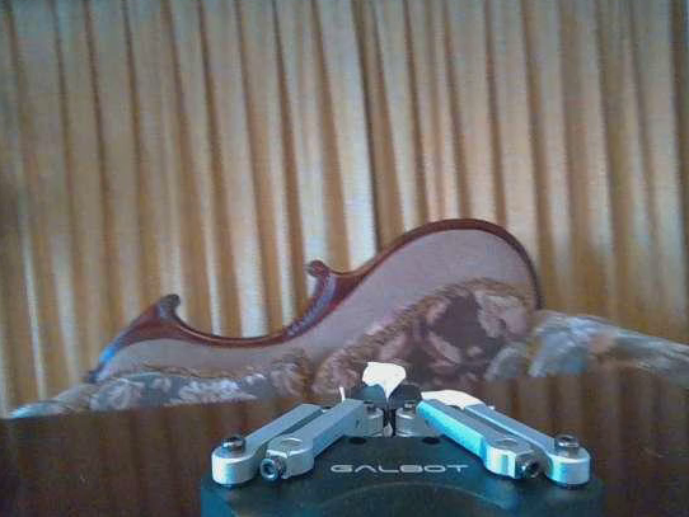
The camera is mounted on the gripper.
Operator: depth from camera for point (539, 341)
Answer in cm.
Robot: ~142.6 cm.
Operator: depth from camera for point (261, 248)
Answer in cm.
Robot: ~237.7 cm.
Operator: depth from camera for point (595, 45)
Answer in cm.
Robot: ~235.0 cm.
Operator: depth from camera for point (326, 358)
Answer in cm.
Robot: ~171.3 cm.
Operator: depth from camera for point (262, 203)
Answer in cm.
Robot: ~237.5 cm.
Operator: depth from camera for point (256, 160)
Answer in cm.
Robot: ~237.4 cm.
